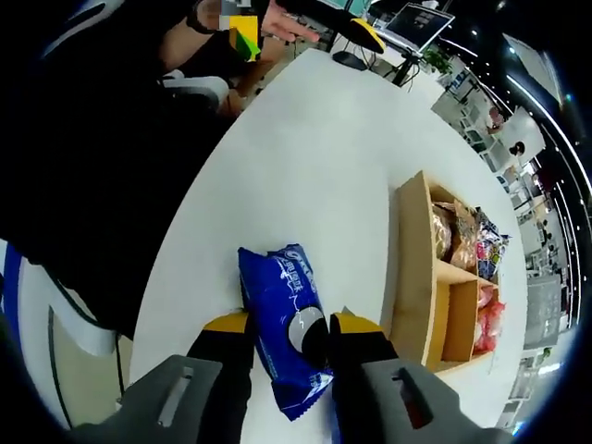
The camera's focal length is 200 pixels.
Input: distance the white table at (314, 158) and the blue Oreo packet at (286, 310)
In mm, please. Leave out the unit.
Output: 158
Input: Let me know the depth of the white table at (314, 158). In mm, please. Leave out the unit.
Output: 198
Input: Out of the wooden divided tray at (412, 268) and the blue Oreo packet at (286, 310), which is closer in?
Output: blue Oreo packet
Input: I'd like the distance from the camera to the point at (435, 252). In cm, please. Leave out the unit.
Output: 13.1
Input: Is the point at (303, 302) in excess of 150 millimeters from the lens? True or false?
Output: False.
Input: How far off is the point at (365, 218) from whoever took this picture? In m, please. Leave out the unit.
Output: 0.184
